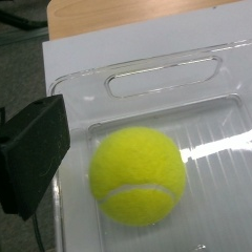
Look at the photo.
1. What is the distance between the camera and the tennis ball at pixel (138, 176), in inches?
5.5 in
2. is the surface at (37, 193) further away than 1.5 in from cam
Yes
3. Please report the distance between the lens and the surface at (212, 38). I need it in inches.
9.5 in
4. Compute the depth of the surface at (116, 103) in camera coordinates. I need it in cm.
20.7 cm
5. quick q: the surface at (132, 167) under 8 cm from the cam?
No
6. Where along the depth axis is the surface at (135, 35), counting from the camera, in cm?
25.7 cm
